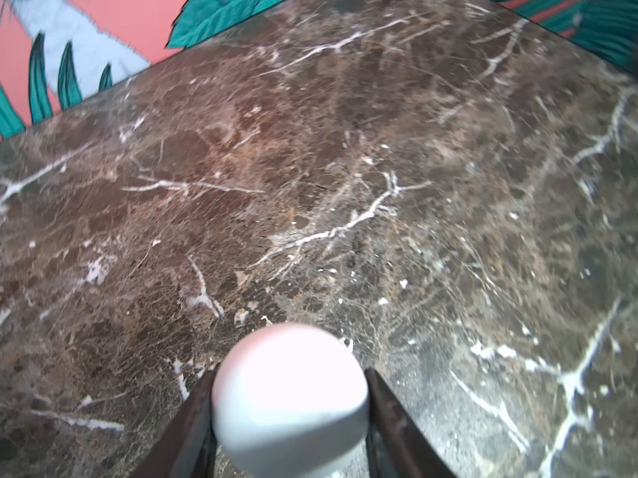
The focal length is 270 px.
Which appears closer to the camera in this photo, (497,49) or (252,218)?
(252,218)

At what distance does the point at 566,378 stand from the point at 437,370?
108 mm

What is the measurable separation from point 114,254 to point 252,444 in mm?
278

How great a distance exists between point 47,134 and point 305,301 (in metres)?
0.398

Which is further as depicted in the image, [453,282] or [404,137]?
[404,137]

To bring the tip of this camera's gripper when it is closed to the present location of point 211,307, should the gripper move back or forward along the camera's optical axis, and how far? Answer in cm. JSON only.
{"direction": "forward", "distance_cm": 16.0}

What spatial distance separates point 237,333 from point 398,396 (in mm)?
149

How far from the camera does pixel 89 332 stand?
235 mm

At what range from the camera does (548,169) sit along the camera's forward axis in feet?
1.142

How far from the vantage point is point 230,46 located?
40.4 cm

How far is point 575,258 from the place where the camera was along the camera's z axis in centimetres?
30.5

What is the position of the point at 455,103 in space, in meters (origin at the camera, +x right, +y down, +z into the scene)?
(0.182, -0.173, 0.383)

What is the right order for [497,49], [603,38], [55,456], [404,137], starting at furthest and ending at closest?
[603,38] > [497,49] > [404,137] > [55,456]

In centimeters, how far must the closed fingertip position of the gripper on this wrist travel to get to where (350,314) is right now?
17.5

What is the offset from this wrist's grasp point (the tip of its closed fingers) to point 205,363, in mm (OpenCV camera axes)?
(-92, 57, 141)

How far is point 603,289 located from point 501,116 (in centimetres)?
21.7

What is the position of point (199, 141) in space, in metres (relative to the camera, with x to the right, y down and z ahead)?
(-0.155, -0.118, 0.329)

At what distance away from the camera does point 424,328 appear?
0.265 meters

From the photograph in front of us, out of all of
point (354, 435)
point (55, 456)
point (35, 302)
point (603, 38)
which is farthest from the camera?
point (603, 38)

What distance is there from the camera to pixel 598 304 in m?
0.288

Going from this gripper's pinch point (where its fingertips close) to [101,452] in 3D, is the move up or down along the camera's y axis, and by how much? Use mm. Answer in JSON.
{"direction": "down", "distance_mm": 114}

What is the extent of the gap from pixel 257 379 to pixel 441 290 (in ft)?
0.802

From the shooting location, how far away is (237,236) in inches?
11.21

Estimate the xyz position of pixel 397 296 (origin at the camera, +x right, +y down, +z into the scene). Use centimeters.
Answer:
(7.4, 5.2, 27.4)

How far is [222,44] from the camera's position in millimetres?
405

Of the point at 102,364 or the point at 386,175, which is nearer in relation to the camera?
the point at 102,364

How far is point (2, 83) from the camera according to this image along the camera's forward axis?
0.977ft
